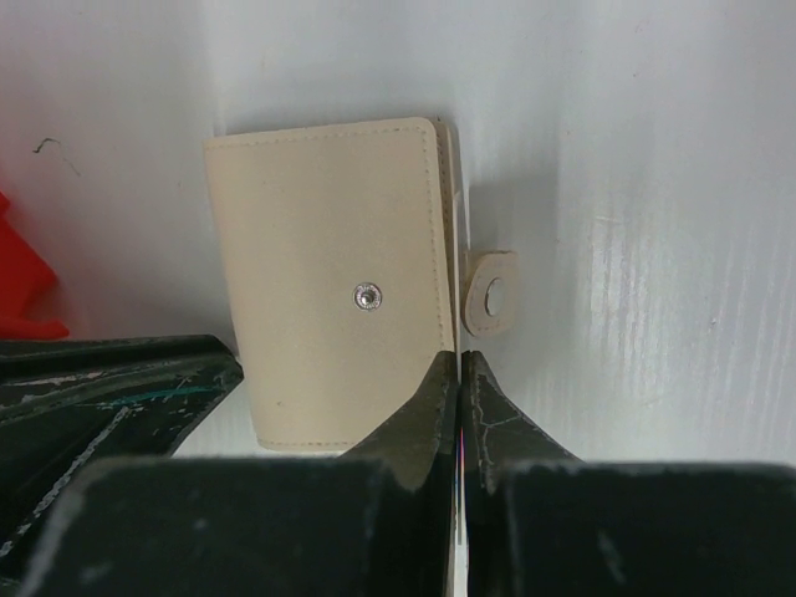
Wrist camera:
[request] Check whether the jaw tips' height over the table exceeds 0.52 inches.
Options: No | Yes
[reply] Yes
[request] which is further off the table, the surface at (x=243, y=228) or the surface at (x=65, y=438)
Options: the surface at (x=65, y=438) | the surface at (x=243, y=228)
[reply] the surface at (x=65, y=438)
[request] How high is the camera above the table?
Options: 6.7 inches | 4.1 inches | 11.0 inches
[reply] 6.7 inches
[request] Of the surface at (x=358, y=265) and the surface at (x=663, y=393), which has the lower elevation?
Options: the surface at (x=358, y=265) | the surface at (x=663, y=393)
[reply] the surface at (x=663, y=393)
